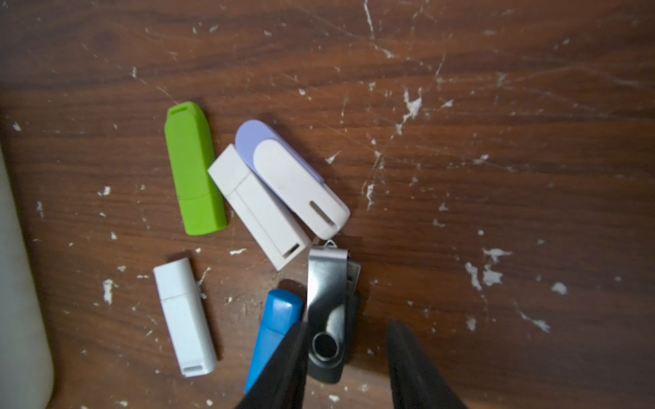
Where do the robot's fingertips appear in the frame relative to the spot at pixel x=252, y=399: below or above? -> above
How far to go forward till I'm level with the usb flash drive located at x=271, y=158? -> roughly 3.7 cm
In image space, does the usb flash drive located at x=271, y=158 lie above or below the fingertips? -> above
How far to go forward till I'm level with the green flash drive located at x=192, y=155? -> roughly 4.8 cm
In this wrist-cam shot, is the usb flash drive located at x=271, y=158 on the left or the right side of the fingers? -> left
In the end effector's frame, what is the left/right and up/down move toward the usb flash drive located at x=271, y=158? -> left 3.4 cm, up 6.0 cm
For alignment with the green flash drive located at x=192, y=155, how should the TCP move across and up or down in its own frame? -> left 7.6 cm, up 5.8 cm
